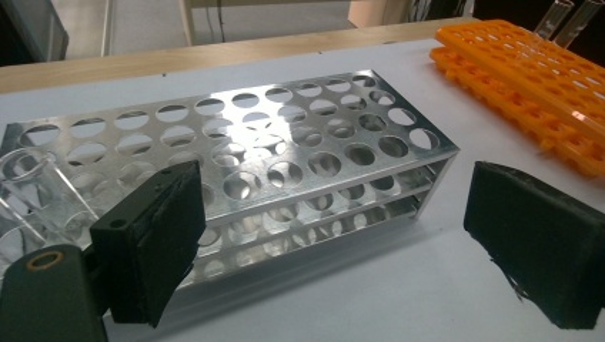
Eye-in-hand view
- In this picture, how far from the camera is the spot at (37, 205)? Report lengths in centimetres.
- It's 13.9 cm away.
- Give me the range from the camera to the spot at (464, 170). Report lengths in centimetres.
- About 28.4 cm from the camera.
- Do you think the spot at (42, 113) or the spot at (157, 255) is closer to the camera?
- The closer one is the spot at (157, 255).
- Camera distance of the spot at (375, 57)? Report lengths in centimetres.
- I'd estimate 41.9 cm.
